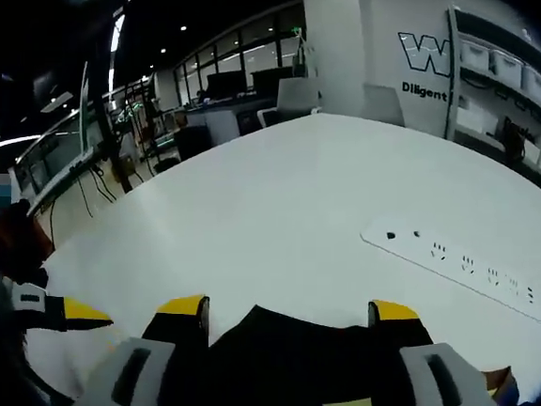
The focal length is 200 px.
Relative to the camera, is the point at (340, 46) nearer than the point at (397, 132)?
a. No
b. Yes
a.
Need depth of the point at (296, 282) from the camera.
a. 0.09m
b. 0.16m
b.
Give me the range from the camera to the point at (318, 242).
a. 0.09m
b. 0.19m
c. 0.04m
b.
